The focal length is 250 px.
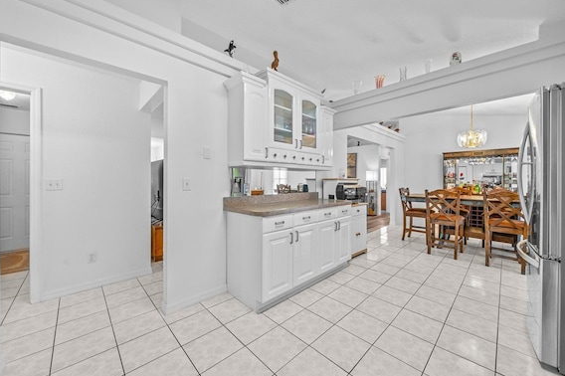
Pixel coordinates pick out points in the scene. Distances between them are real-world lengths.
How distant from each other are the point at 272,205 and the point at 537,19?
316 cm

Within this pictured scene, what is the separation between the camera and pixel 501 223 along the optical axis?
3.26 m

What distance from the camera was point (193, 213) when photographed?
2350mm

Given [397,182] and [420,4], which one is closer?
[420,4]

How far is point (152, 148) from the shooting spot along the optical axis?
6.57 metres

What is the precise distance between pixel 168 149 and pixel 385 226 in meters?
5.49

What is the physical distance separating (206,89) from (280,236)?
1571 mm

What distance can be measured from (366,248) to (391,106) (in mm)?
2153

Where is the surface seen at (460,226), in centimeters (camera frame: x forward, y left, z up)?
(372, -277, -59)

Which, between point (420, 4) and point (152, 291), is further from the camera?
point (152, 291)

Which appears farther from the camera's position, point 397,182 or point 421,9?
point 397,182

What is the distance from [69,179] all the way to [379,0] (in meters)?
3.48

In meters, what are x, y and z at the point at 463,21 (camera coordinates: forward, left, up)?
(2.35, -1.82, 1.68)

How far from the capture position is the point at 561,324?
4.53ft

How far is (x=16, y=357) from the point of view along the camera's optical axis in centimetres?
170

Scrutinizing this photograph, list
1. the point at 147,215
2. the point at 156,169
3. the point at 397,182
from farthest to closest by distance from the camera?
1. the point at 397,182
2. the point at 156,169
3. the point at 147,215

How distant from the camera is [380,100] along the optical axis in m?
3.35

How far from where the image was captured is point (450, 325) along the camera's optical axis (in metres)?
1.92

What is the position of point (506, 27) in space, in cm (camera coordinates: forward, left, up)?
(239, -232, 166)

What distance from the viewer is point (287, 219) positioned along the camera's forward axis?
2.33m

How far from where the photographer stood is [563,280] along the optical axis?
4.47 feet

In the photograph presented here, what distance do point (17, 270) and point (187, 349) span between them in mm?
3140

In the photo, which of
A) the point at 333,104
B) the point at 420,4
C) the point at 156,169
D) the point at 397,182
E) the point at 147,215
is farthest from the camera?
the point at 397,182
